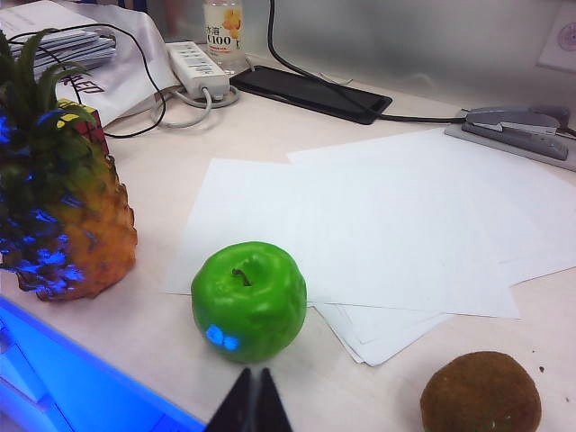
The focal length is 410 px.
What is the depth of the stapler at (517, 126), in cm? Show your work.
Physical size ≈ 6.1 cm
Edges: (510, 151), (523, 106)
Size in pixels = sqrt((523 - 510)^2 + (151 - 106)^2) = 47 px
Distance = focal length * physical size / size in pixels = 410 * 6.1 / 47 = 53.2 cm
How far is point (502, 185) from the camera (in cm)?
48.6
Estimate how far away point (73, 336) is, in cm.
30.5
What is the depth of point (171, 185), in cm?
45.7
